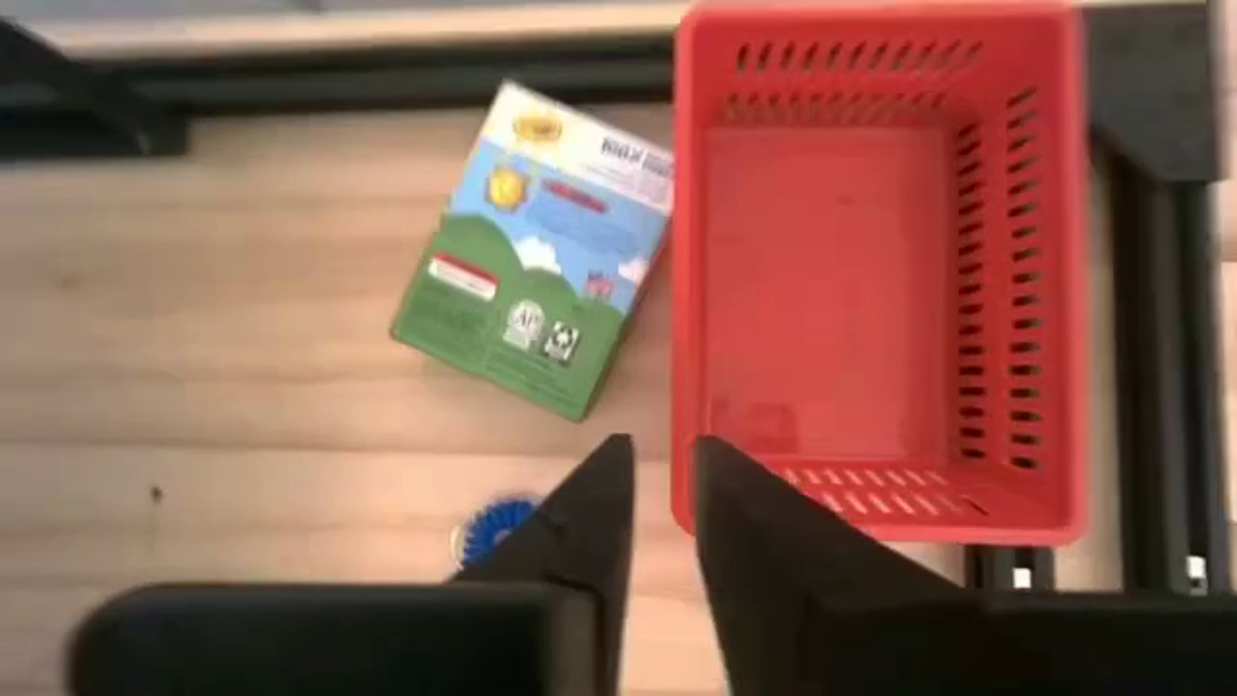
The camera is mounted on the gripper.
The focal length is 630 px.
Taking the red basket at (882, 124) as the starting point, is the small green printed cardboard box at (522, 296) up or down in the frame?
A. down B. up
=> A
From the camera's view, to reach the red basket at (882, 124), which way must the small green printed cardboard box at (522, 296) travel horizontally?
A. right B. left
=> A
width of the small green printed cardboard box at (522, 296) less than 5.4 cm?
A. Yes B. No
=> B
